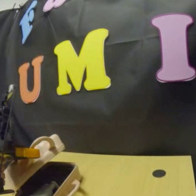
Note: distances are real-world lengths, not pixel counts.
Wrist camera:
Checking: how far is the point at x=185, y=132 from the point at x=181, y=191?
0.319 meters
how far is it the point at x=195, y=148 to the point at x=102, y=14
0.856 meters
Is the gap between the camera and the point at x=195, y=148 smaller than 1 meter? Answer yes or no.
yes
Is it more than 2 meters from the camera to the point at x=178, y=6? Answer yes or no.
no
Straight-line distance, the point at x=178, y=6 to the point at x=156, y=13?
0.104 meters
